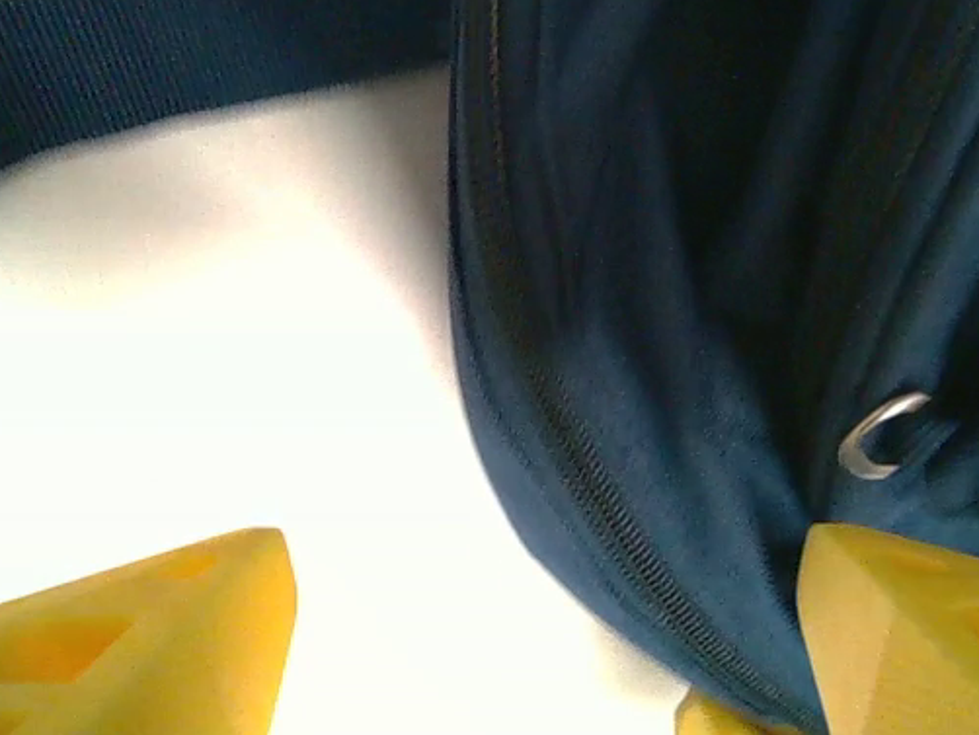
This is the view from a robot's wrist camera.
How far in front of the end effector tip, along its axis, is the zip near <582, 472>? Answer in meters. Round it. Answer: 0.02
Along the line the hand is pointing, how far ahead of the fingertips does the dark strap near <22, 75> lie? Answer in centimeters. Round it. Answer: 4
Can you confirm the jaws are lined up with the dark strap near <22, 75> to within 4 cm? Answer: No.
